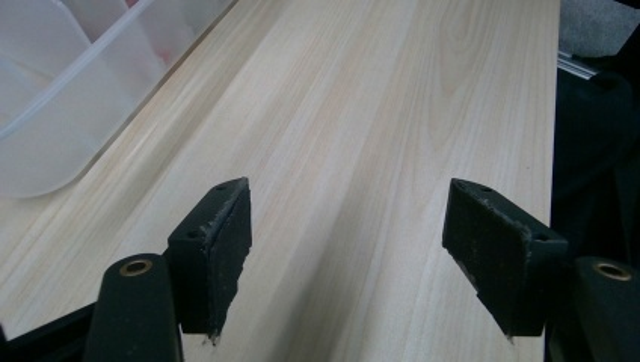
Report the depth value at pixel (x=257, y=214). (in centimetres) around 15cm
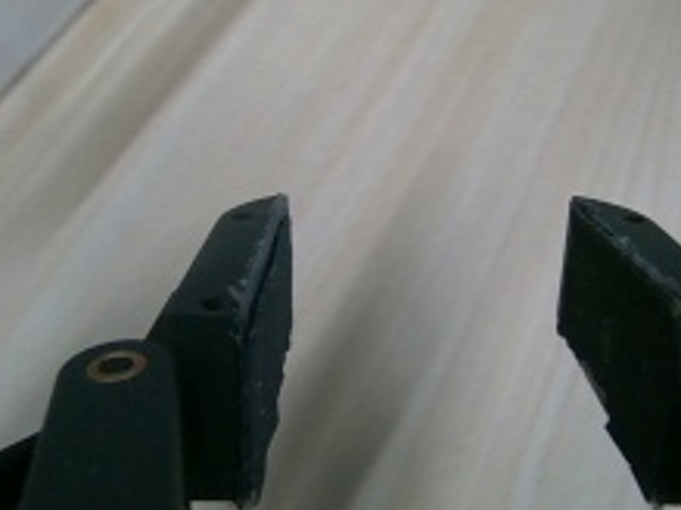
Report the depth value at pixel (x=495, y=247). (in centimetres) around 16cm
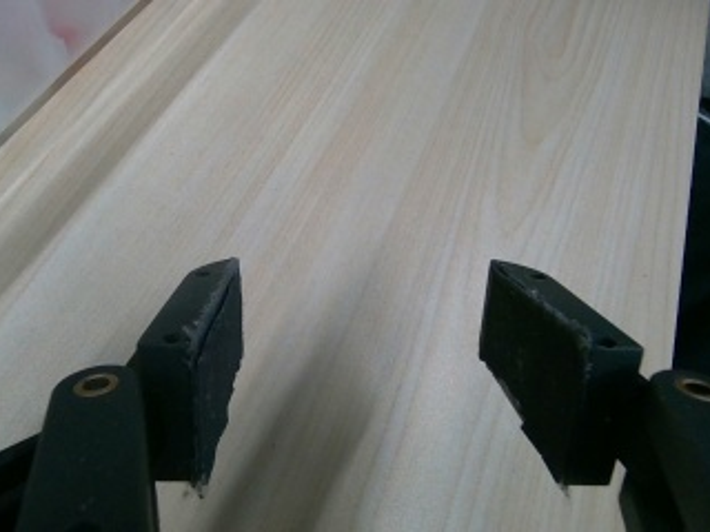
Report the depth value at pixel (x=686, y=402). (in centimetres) around 6cm
